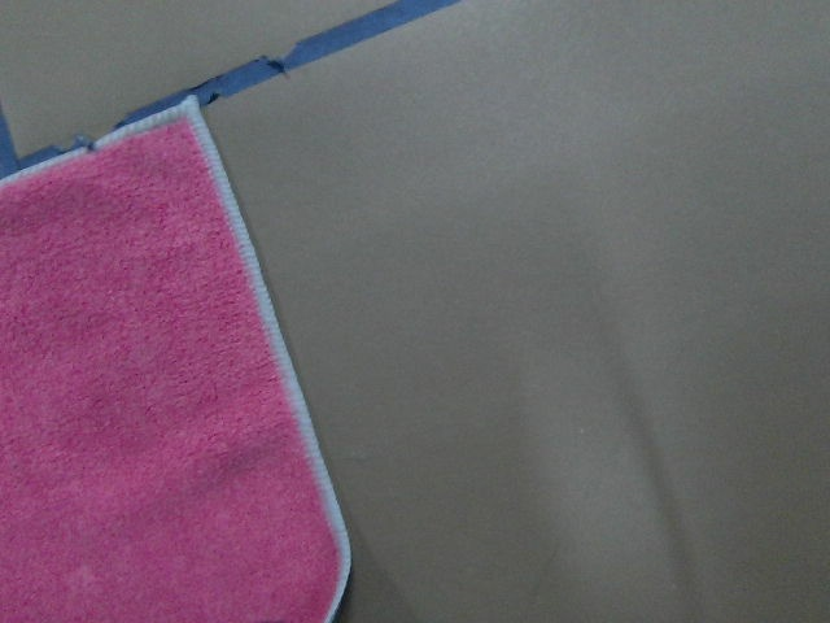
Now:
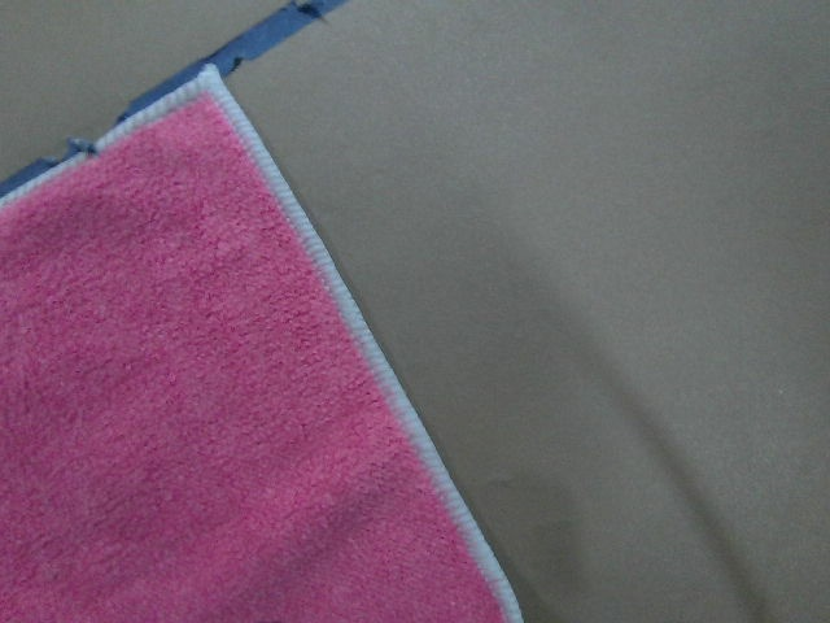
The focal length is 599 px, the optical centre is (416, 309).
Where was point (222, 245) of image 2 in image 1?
[177, 239]
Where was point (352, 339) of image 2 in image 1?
[263, 329]
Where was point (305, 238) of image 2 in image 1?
[241, 245]
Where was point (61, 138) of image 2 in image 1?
[71, 132]
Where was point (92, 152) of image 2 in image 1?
[91, 149]
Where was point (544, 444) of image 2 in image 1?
[393, 436]
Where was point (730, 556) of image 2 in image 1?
[516, 546]
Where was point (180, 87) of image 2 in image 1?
[166, 110]
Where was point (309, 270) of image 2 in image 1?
[239, 270]
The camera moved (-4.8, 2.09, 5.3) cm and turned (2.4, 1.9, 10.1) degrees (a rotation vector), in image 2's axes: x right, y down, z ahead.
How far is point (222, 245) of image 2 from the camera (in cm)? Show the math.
In image 1: (177, 239)
Lens distortion: small
Corrected for the turn = (177, 239) rotated by (-2.4, -1.9, -10.1) degrees = (148, 309)
Shift in x = 148 - 222 = -74 px
Pixels from centre = 148 - 416 = -268 px
Depth = (focal length * move right - pixels from centre * move ahead) / shift = (599 * (-4.8) - (-268) * 5.3) / (-74) = (-2875.2 - (-1420.4)) / (-74) = -1454.8 / (-74) = 19.7 cm
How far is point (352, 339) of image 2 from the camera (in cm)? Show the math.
In image 1: (263, 329)
Lens distortion: small
Corrected for the turn = (263, 329) rotated by (-2.4, -1.9, -10.1) degrees = (249, 383)
Shift in x = 249 - 352 = -103 px
Pixels from centre = 249 - 416 = -167 px
Depth = (focal length * move right - pixels from centre * move ahead) / shift = (599 * (-4.8) - (-167) * 5.3) / (-103) = (-2875.2 - (-885.1)) / (-103) = -1990.1 / (-103) = 19.3 cm
